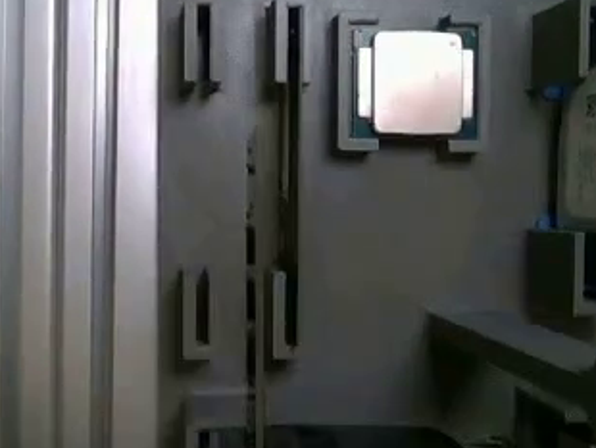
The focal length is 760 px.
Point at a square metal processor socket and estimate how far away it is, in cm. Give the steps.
Pixel: (418, 64)
Edges: (418, 31), (418, 135)
Size in the image = 135 - 31 = 104 px
Actual size: about 4.2 cm
Depth = focal length * actual size / size in the image = 760 * 4.2 / 104 = 30.7 cm
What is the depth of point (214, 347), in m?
0.313
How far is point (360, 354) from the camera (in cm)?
32.1
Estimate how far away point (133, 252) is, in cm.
32.1
